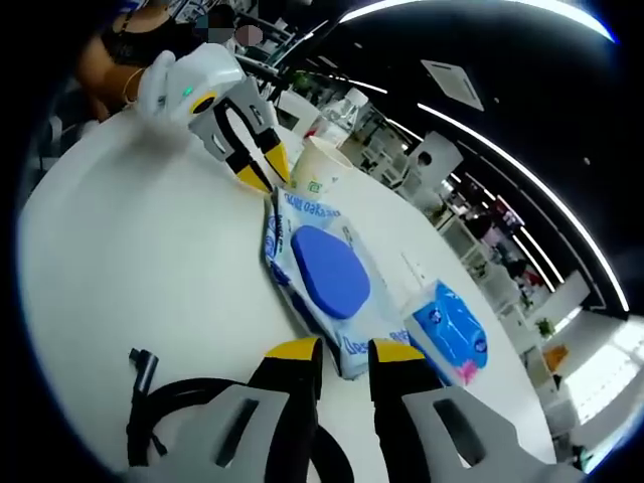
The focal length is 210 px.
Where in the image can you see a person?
(121, 50)

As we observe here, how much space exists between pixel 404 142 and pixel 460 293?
15.969 ft

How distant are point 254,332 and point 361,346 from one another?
8.1 cm

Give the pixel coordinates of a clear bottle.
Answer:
[337, 111]

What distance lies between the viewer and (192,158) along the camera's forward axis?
0.686 ft

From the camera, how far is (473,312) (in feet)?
1.688

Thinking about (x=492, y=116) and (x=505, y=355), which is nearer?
(x=505, y=355)

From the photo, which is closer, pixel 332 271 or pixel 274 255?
pixel 274 255

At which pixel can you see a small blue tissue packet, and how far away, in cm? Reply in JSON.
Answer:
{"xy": [450, 332], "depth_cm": 21.5}

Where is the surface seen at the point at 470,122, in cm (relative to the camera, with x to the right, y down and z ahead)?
(254.7, -244.2, 318.3)

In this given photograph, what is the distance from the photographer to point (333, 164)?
25.7cm

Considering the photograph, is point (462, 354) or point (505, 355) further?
point (505, 355)

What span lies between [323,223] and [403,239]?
288 mm

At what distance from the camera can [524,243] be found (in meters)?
3.523

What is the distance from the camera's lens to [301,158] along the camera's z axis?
266 mm

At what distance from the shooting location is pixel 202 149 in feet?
0.772

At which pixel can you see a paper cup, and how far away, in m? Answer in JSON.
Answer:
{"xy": [322, 166], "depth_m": 0.259}

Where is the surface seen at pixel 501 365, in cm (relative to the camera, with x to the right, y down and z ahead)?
(43.5, 32.9, 39.3)

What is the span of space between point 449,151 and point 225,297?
515.8 cm

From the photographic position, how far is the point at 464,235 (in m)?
2.384

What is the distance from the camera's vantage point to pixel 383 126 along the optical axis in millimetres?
4569

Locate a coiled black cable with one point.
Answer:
(161, 403)
